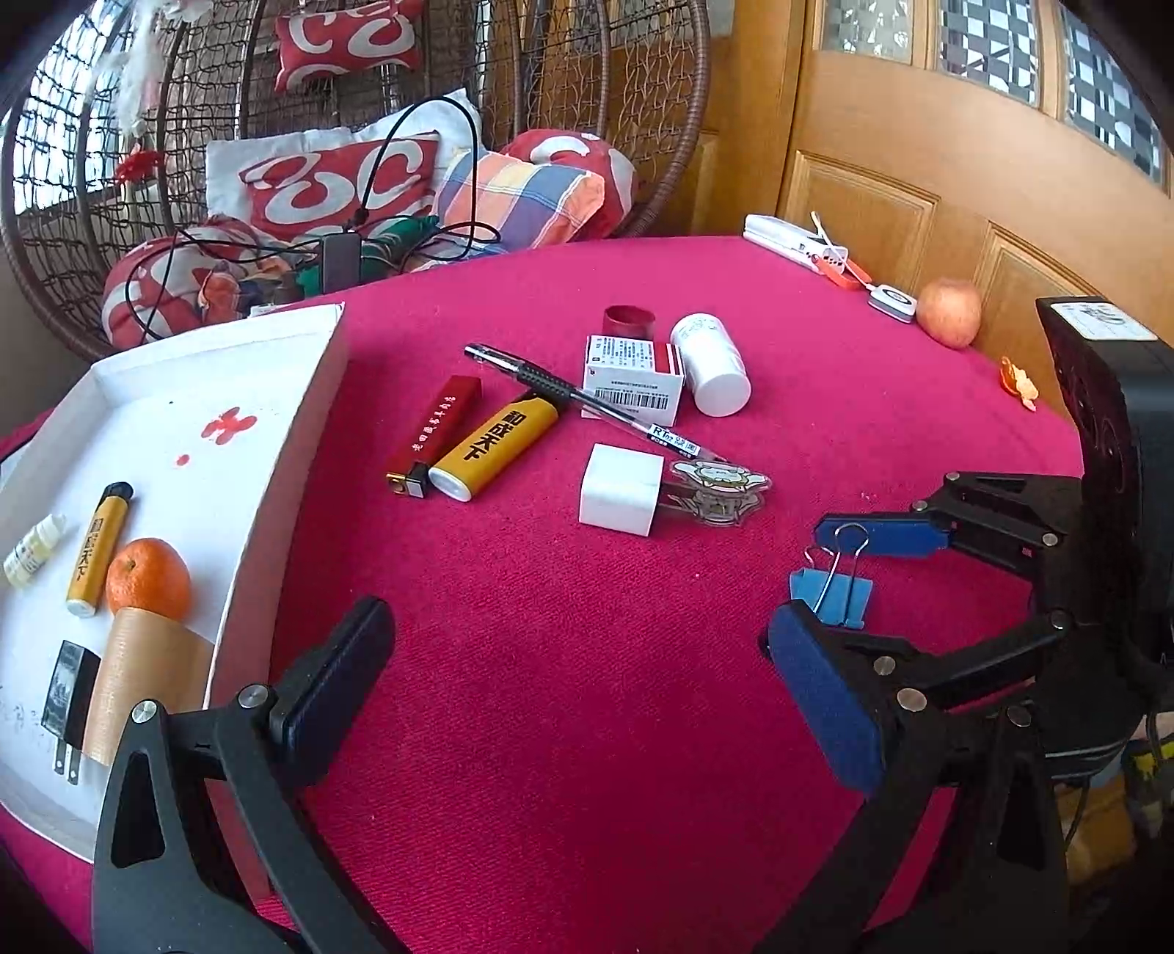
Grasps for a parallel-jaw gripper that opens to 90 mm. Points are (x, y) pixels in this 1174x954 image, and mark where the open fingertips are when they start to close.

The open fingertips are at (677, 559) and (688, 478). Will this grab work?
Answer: No

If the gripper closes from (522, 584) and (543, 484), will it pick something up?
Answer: No

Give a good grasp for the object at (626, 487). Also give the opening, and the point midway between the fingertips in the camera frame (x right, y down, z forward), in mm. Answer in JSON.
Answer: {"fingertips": [[561, 483], [680, 512]], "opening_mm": 50, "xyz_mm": [16, 7, 183]}

